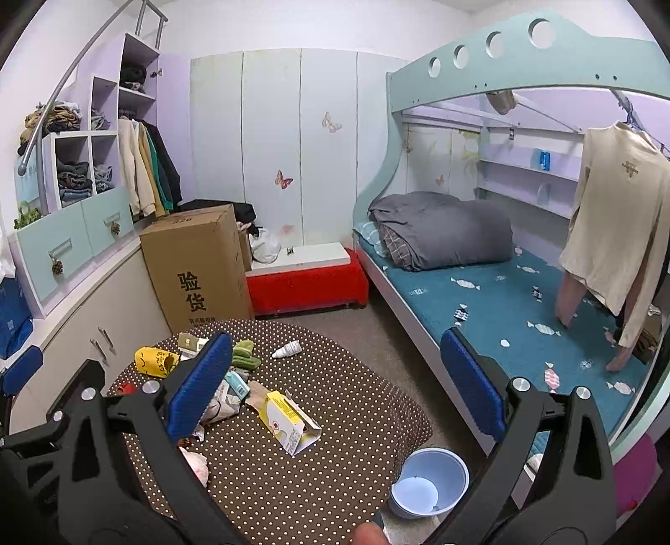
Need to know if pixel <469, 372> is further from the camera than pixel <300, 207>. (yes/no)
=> No.
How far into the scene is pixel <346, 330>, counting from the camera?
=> The camera is 1.60 m from pixel <346, 330>.
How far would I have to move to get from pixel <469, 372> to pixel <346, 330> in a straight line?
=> That's roughly 1.57 m.
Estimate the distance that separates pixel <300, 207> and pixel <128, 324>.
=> roughly 1.33 m
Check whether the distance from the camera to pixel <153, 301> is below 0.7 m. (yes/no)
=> No.
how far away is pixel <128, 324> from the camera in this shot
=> That's 0.80 m.
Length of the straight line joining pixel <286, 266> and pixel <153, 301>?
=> Around 0.84 m, point to point.
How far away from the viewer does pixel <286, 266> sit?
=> Approximately 1.61 m.
